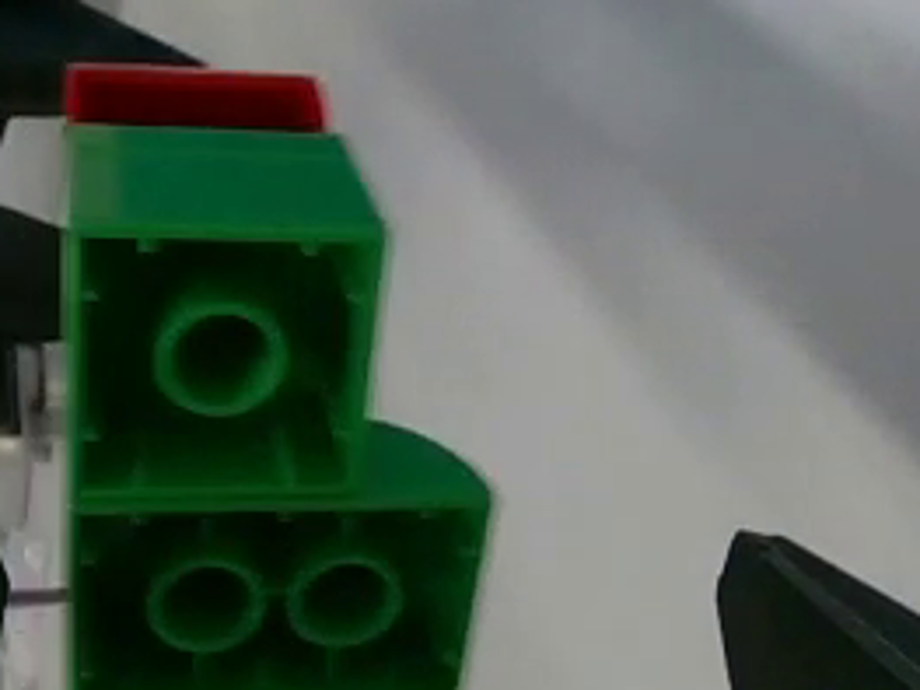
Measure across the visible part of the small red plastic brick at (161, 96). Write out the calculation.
Actual span ≈ 3.0 cm
Edge pixels: (64, 93), (323, 103)
Span in pixels = sqrt((323 - 64)^2 + (103 - 93)^2) = 259 px
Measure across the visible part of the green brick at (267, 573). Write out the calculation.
Actual span ≈ 4.2 cm
Edge pixels: (73, 582), (482, 564)
Span in pixels = sqrt((482 - 73)^2 + (582 - 564)^2) = 409 px
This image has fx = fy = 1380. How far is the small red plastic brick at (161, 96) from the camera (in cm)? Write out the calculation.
Distance = focal length * actual span / span in pixels = 1380 * 3.0 / 259 = 16.0 cm
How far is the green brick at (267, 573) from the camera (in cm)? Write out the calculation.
Distance = focal length * actual span / span in pixels = 1380 * 4.2 / 409 = 14.2 cm
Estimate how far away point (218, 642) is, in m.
0.14
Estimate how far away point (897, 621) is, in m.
0.11
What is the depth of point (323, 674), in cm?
14.7
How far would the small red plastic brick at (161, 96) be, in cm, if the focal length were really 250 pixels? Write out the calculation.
Distance = focal length * actual span / span in pixels = 250 * 3.0 / 259 = 2.9 cm
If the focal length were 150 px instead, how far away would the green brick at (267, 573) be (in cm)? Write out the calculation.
Distance = focal length * actual span / span in pixels = 150 * 4.2 / 409 = 1.5 cm
